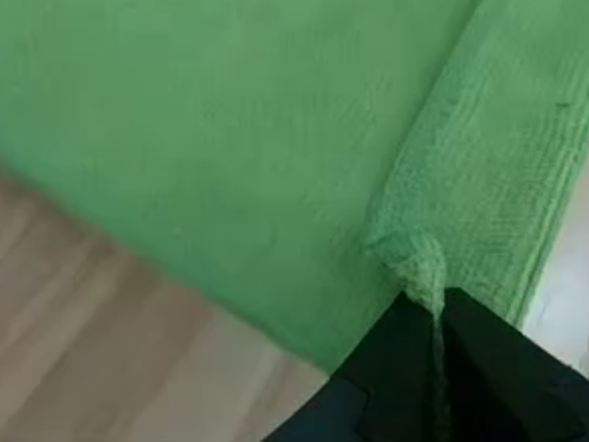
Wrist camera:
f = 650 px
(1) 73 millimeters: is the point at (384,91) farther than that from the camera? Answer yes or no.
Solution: Yes.
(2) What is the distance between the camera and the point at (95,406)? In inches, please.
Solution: It's roughly 6 inches from the lens.
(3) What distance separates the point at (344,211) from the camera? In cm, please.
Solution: 16 centimeters from the camera.
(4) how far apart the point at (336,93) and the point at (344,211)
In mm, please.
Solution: It's about 33 millimeters.
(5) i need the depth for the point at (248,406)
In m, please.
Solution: Estimated at 0.17 meters.
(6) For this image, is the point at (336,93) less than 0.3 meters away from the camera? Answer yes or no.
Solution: Yes.
